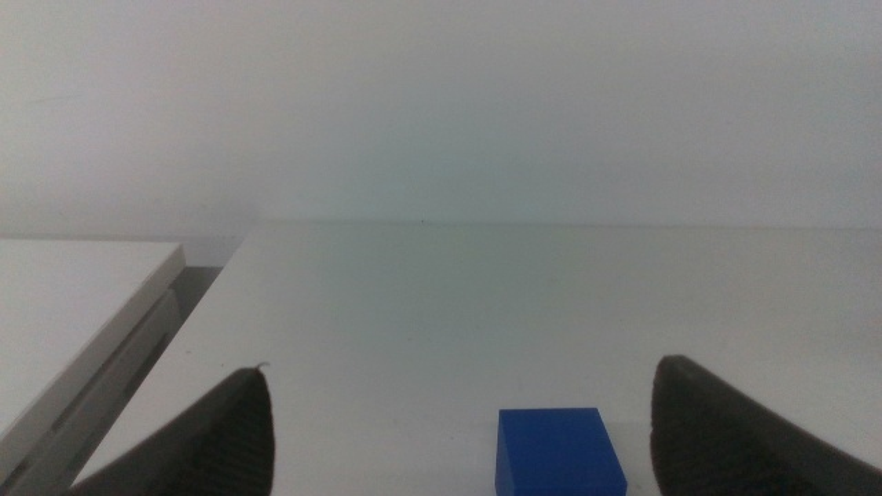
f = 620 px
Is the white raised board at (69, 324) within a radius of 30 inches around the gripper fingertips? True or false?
true
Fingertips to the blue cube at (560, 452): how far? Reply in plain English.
Straight-line range from the fingertips to the blue cube at (560, 452): 7.5 inches.
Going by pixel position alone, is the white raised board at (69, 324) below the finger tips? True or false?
False.
